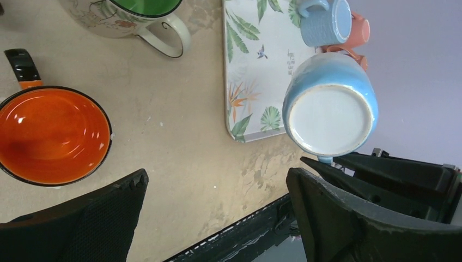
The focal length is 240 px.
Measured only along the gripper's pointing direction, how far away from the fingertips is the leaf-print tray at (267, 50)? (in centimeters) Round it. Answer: 38 cm
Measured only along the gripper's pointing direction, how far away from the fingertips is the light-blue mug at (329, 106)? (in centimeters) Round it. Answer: 7 cm
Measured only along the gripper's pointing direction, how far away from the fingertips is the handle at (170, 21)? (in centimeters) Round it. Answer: 18 cm
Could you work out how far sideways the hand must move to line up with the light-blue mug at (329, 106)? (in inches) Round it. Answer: right: 4 in
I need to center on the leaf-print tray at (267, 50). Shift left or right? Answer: right
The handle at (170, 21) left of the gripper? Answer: yes
